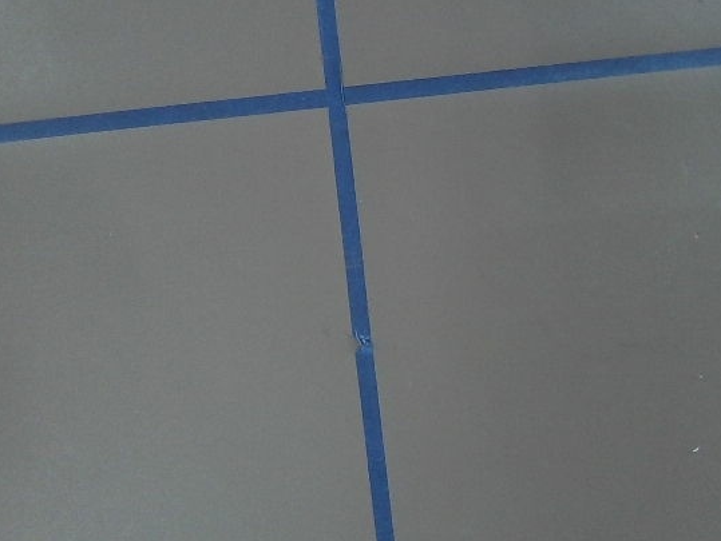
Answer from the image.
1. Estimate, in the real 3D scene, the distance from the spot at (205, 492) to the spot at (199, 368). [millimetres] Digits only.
69
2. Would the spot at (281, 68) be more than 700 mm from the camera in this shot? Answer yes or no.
No.
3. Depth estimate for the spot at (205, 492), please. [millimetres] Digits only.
350
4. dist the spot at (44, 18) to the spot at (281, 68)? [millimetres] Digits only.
131
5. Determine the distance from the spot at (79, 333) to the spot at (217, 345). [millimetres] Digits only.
76
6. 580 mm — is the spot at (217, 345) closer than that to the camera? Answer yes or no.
Yes.
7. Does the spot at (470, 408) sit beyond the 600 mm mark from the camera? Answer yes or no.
No.
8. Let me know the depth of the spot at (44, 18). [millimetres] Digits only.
339
